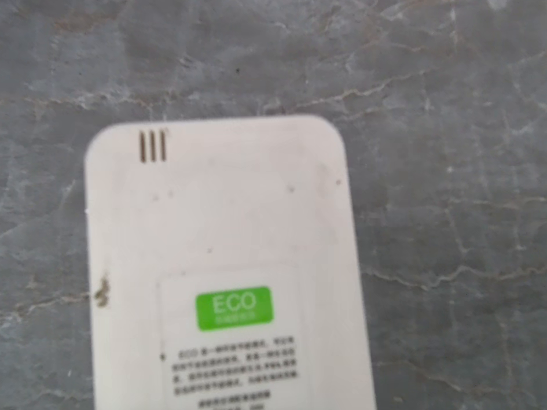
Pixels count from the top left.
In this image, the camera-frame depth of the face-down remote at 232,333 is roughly 7.3cm.
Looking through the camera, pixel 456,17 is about 13.6cm away.
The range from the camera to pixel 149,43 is 12.9cm.
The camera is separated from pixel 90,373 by 9.8cm.
